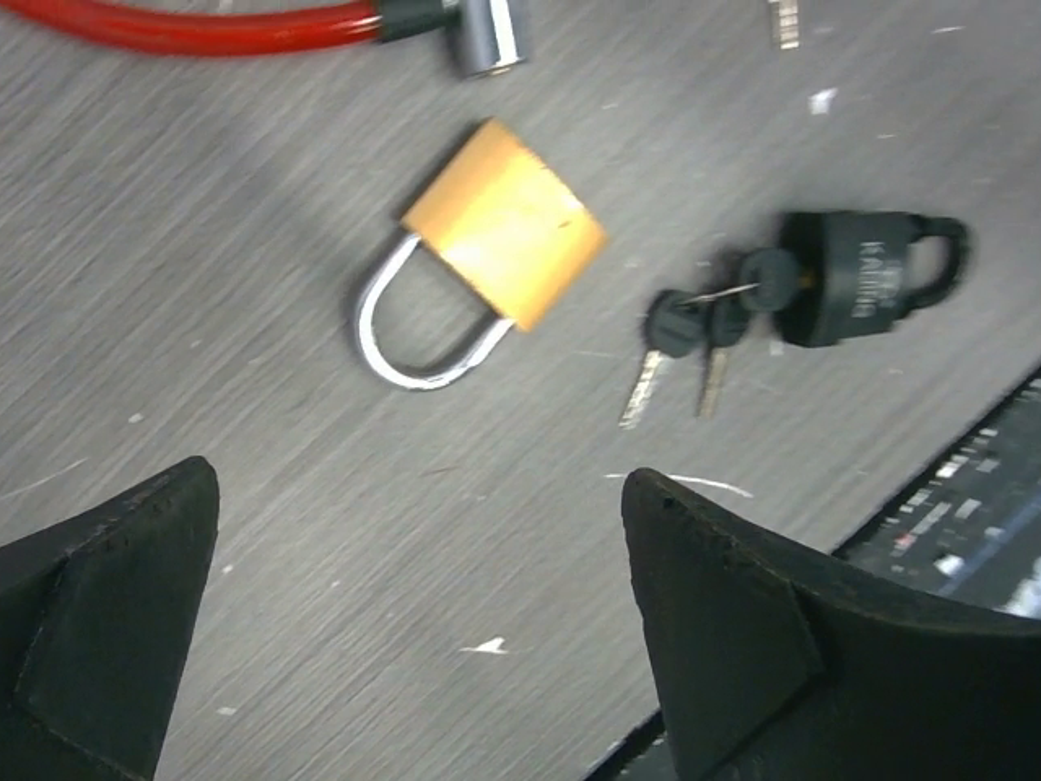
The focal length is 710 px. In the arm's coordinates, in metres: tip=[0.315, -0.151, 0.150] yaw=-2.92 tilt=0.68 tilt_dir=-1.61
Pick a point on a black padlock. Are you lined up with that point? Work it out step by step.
Black padlock: at (864, 277)
Where the gripper would land if lowered vertically: (350, 367)
Offset right in the picture ≈ 0.211 m
Offset up in the picture ≈ 0.034 m
Picture right, in the arm's axes = (cos(yaw), sin(yaw)) = (cos(-2.92), sin(-2.92)) = (-0.976, -0.220)
Picture up, in the arm's axes = (-sin(yaw), cos(yaw)) = (0.220, -0.976)
Move = offset right · picture right + offset up · picture up = 0.211 · (-0.976, -0.220) + 0.034 · (0.220, -0.976) = (-0.198, -0.080) m
Target = tip + move = (0.315, -0.151) + (-0.198, -0.080) = (0.117, -0.231) m
Distance to move = √((-0.198)² + (-0.080)²) = 0.214 m
Lined up (within 0.02 m)? 0.214 ≥ 0.02, so no
